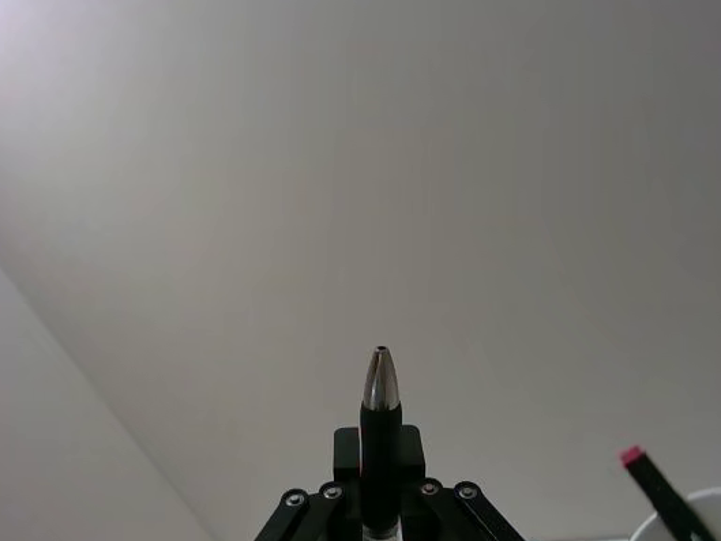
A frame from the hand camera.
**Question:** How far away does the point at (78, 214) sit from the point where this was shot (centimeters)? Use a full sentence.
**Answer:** The camera sees the point at (78, 214) at a depth of 61.5cm.

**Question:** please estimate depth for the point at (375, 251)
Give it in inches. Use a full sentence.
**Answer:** In this image, the depth of the point at (375, 251) is roughly 16.6in.

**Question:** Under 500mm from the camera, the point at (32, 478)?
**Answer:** No

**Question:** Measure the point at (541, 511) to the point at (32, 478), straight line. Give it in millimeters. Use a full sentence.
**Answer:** The actual distance between the point at (541, 511) and the point at (32, 478) is close to 645mm.

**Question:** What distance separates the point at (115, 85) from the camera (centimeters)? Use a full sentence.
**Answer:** The point at (115, 85) sits 47.9cm from the camera.

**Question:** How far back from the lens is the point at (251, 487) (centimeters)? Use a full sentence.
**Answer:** The camera sees the point at (251, 487) at a depth of 73.6cm.

